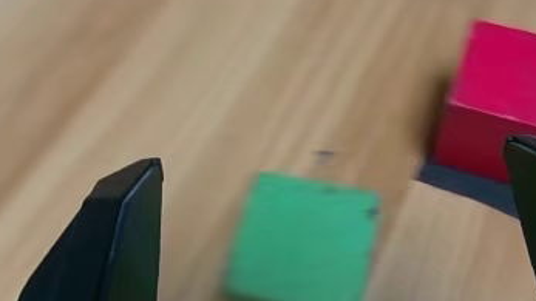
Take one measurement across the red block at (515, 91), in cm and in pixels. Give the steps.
True size ~ 5.4 cm
Opposite edges: (493, 180), (530, 33)
Size in the image = sqrt((530 - 493)**2 + (180 - 33)**2) = 152 px
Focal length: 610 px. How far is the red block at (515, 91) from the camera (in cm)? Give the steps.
Distance = focal length * true size / size in the image = 610 * 5.4 / 152 = 21.7 cm
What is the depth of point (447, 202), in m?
0.23
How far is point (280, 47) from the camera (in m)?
0.27
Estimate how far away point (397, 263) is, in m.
0.22
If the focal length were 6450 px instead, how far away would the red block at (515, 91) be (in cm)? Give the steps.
Distance = focal length * true size / size in the image = 6450 * 5.4 / 152 = 229.1 cm
